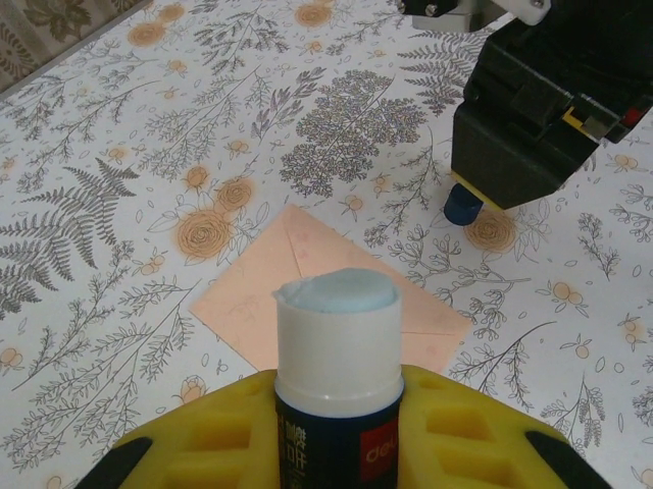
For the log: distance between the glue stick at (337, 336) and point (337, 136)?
It comes to 12.1 inches.
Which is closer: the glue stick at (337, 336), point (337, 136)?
The glue stick at (337, 336), it seems.
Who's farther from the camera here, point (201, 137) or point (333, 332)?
Point (201, 137) is more distant.
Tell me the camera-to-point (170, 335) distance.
Close to 10.7 inches.
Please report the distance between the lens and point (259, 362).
It's about 10.3 inches away.
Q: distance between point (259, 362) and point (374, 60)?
About 12.1 inches apart.
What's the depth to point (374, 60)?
About 15.5 inches from the camera.
